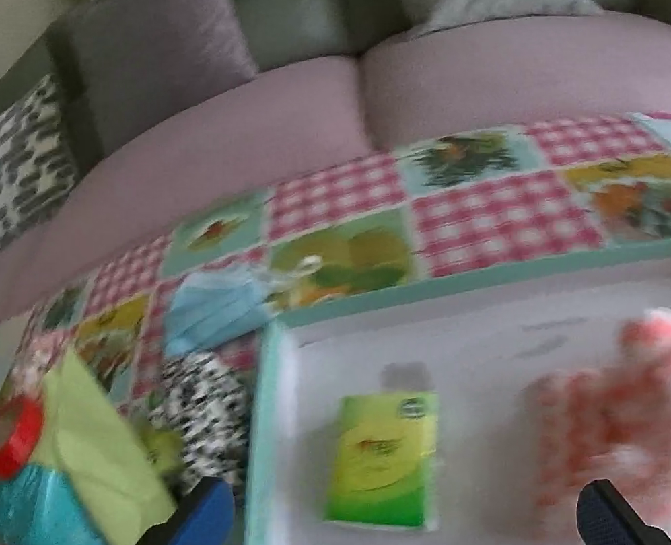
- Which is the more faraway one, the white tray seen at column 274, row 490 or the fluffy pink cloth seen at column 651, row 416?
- the white tray
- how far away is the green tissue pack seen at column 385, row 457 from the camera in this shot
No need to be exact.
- 166 mm
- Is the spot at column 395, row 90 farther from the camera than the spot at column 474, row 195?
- yes
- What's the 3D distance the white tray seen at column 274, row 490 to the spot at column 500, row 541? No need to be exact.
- 114 mm
